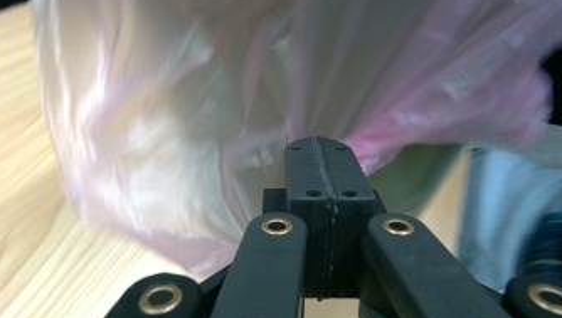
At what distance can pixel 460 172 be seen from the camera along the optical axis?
0.295 metres

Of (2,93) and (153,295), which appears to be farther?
(2,93)

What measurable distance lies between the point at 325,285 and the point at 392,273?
0.027 metres

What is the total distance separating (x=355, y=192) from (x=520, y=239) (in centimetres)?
27.7

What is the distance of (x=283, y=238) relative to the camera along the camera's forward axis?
72 mm

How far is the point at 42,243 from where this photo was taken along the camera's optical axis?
0.225 m

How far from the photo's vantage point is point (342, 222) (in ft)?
0.276

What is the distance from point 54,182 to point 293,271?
26.1cm

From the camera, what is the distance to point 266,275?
6.2 cm

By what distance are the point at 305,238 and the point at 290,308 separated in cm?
2.0

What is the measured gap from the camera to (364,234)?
3.13 inches

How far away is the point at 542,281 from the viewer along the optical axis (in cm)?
6.0

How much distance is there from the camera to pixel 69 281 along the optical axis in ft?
0.680

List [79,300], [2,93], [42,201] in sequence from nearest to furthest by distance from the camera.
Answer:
[79,300], [42,201], [2,93]

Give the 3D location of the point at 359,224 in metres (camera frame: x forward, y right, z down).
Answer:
(0.084, 0.018, 0.015)

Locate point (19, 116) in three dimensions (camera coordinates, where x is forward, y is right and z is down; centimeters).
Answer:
(32.1, -22.9, -3.7)

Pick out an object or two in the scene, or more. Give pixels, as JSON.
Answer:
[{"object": "pink bag", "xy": [207, 105]}]

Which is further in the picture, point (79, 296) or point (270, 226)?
point (79, 296)
